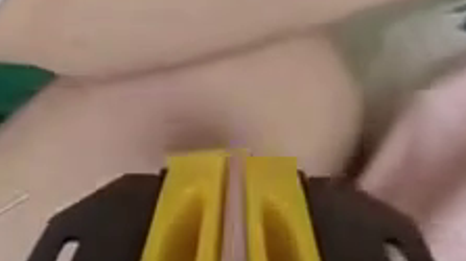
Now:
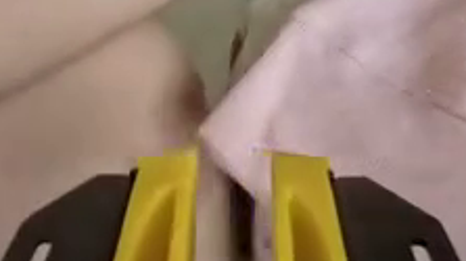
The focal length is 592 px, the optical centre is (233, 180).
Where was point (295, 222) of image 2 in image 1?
moved
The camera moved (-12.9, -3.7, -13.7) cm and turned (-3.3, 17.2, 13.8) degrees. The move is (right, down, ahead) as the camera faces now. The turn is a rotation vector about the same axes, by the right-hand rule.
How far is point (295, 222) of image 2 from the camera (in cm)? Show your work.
In image 1: it moved, so can't triangulate
Depth ≈ 10.5 cm
